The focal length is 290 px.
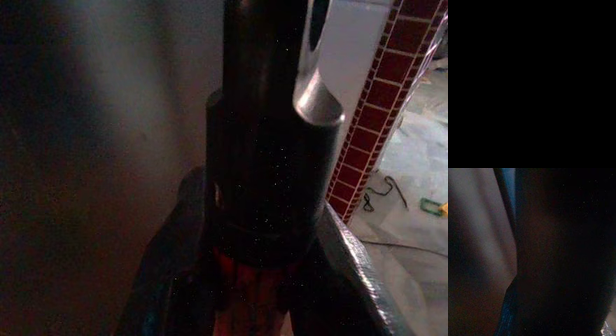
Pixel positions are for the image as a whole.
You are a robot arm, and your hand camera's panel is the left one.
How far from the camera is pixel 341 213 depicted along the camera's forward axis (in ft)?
2.28

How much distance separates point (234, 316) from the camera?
73 millimetres

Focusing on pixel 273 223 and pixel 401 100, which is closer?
pixel 273 223

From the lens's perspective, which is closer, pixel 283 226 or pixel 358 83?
pixel 283 226

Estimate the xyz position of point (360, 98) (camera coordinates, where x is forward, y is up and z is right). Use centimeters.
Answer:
(54.3, 13.4, 25.7)

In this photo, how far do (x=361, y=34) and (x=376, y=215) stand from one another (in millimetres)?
730

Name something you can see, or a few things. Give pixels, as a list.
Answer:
- thick black cap (265,161)

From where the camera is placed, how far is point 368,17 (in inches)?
18.53

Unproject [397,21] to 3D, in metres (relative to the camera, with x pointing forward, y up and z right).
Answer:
(0.450, 0.234, 0.272)

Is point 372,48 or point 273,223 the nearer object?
point 273,223

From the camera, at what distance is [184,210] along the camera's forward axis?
0.07 metres

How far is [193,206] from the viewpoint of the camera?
7.0 cm

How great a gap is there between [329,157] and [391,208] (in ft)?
3.81

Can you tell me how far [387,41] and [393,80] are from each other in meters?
0.07

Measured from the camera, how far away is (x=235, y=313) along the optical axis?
0.237 ft

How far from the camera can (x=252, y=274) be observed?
0.206 feet

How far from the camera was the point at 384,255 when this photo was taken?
89.9 centimetres

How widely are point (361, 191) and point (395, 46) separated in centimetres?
32.0
